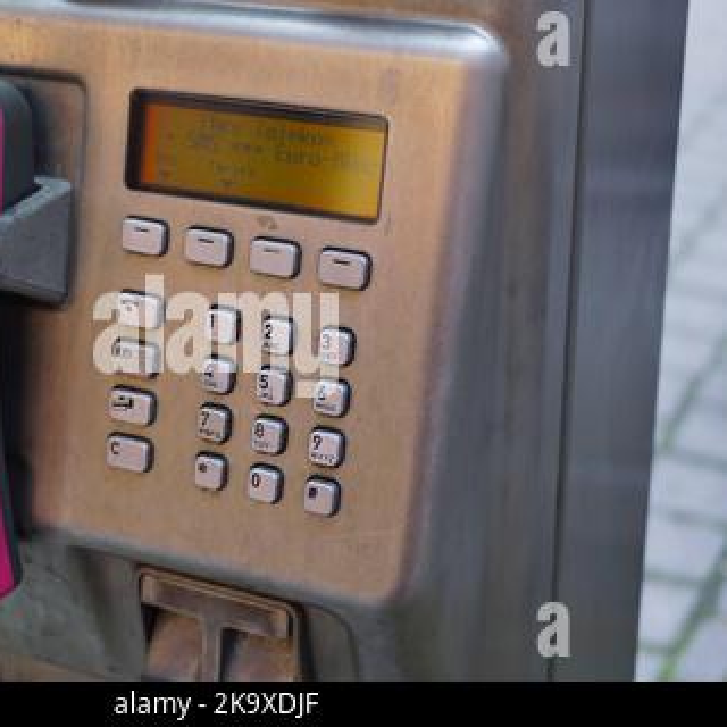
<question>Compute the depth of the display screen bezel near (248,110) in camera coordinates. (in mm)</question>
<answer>980 millimetres</answer>
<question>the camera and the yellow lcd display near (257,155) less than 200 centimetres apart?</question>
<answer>yes</answer>
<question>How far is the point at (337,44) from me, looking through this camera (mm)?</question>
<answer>957 millimetres</answer>
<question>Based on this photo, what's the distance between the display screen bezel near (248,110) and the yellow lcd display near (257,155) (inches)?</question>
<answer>0.7 inches</answer>
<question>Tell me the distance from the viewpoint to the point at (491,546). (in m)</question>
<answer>1.020 metres</answer>
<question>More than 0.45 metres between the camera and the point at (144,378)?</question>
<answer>yes</answer>
